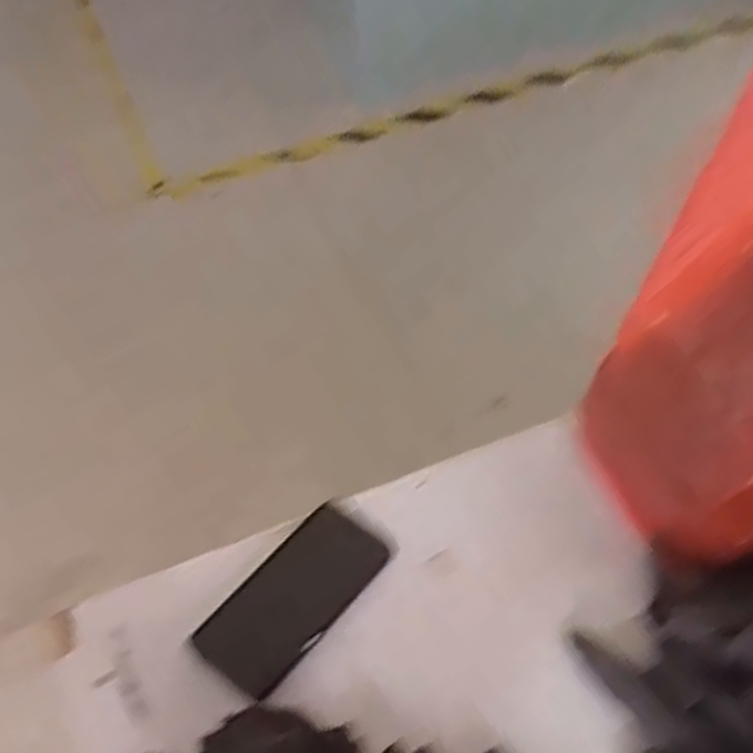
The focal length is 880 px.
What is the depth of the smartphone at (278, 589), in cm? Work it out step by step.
Edge pixels: (366, 525), (222, 675)
True size parallel to the image plane ≈ 16.4 cm
Size in pixels = √((366 − 222)² + (675 − 525)²) = 208 px
Depth = focal length × true size / size in pixels = 880 × 16.4 / 208 = 69.4 cm
